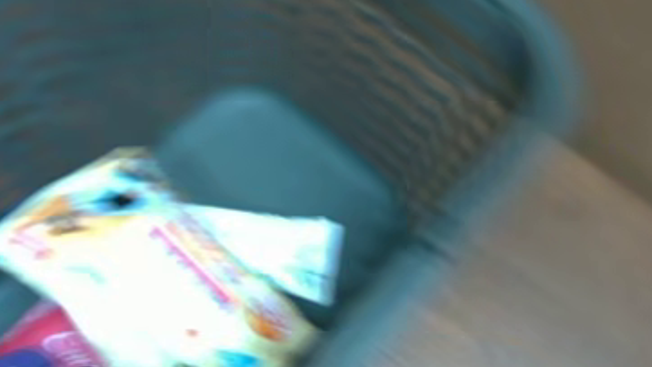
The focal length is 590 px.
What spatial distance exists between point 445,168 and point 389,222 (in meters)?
0.114

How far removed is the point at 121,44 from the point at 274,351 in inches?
9.94

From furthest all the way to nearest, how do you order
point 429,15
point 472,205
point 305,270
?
point 305,270
point 429,15
point 472,205

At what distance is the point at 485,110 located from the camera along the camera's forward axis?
15.17 inches

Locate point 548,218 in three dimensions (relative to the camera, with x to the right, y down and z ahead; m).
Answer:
(0.239, 0.037, 0.600)

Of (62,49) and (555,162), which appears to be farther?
(555,162)

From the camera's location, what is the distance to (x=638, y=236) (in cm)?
59.9

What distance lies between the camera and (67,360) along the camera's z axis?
0.420 m

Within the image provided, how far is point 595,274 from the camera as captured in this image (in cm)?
57.6

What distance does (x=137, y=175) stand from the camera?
46.7cm

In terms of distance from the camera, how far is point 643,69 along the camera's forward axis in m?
0.522

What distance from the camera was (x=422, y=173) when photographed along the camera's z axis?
1.643 feet

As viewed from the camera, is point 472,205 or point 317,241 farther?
point 317,241

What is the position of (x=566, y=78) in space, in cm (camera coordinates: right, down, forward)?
(13.9, -6.1, 32.3)

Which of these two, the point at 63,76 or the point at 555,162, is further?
the point at 555,162

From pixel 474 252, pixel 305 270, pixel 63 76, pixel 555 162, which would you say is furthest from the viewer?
pixel 555 162

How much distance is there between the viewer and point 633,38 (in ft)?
1.661

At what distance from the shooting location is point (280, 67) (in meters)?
0.554

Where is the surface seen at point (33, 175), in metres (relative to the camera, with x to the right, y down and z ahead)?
(-0.211, -0.006, 0.461)

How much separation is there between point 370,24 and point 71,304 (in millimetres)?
280

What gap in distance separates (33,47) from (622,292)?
555mm

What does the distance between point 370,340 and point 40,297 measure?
346 millimetres

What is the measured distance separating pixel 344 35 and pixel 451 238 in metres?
0.238
